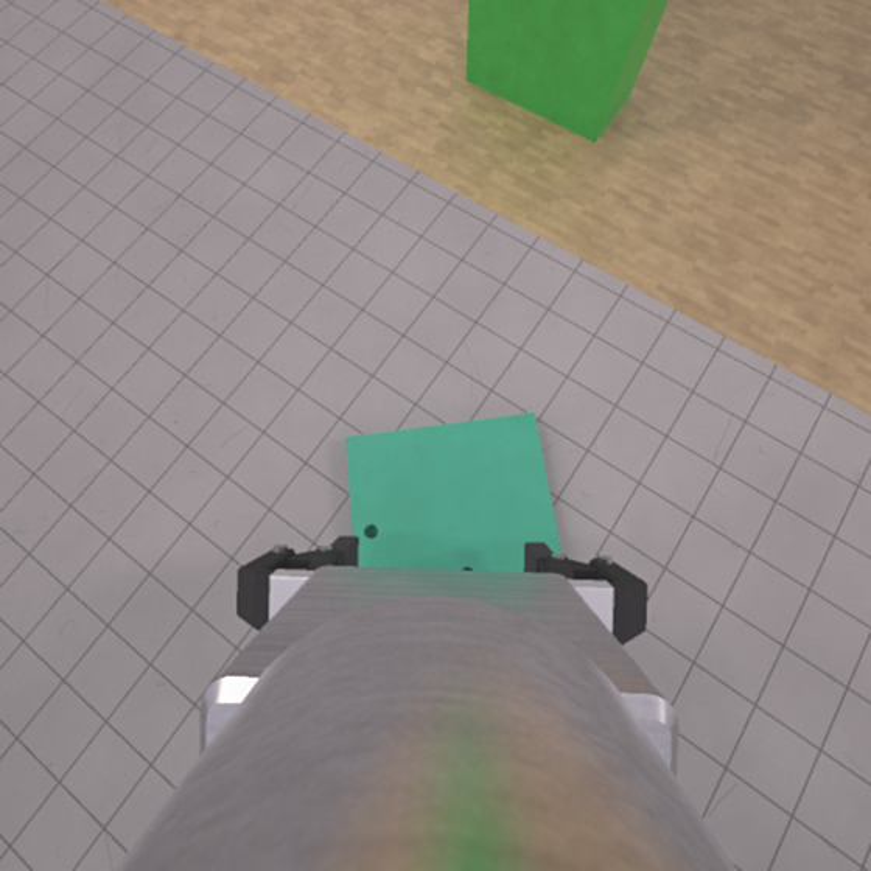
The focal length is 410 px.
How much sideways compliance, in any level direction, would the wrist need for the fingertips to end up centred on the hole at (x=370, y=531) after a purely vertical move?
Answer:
33 mm
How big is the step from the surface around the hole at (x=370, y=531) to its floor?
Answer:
6 mm
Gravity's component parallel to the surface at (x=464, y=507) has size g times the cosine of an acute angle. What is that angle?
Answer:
90°
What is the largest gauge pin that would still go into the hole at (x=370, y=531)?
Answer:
6 mm
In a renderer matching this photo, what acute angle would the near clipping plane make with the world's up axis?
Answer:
76°
